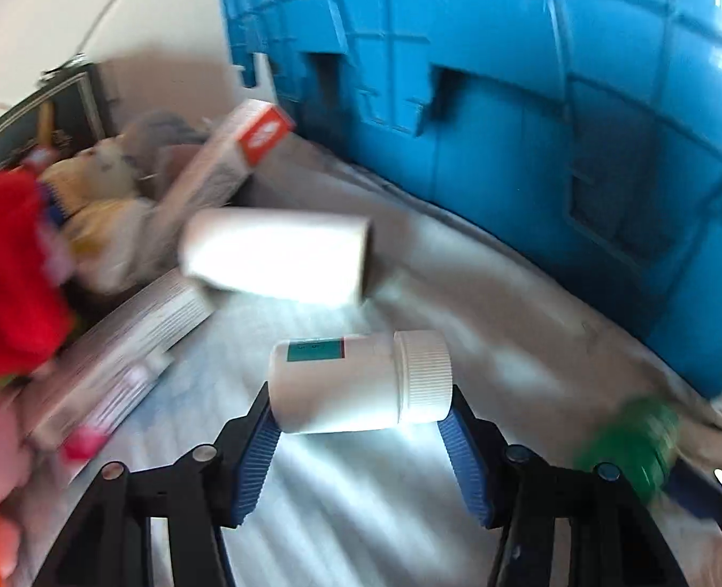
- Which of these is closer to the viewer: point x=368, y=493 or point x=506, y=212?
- Point x=368, y=493
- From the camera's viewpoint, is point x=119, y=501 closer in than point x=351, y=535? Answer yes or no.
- Yes
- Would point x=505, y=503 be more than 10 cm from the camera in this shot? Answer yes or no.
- No
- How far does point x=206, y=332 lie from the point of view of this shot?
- Approx. 12.1 cm
